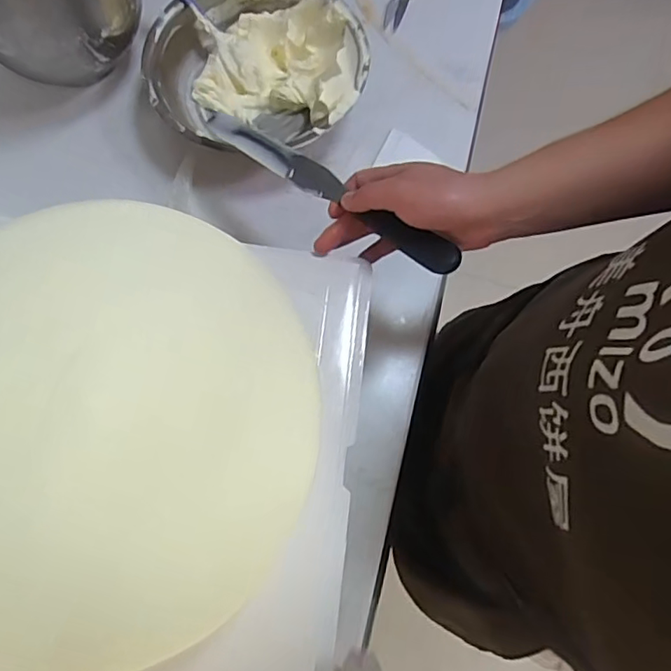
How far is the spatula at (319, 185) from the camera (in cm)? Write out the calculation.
Endpoints: (206, 116), (458, 268)
Actual span ≈ 28.0 cm
Span in the image = √((458 - 206)² + (268 - 116)²) = 294 px
Focal length ≈ 550 px
Depth = focal length · actual span / span in the image = 550 · 28.0 / 294 = 52.4 cm
